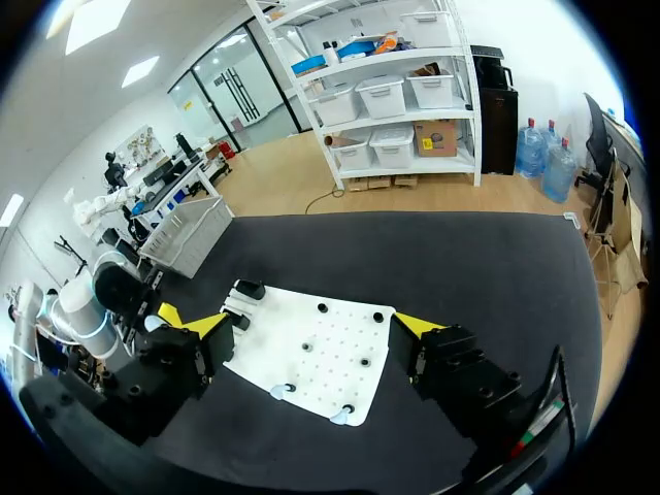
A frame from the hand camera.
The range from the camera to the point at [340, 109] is 1262 millimeters.
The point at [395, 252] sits 322 millimeters from the camera.
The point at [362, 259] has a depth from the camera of 339 millimeters.
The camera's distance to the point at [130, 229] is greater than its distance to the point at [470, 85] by 1559 millimeters.
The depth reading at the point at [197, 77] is 2962 millimeters.
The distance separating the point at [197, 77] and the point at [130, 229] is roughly 3187 millimeters.
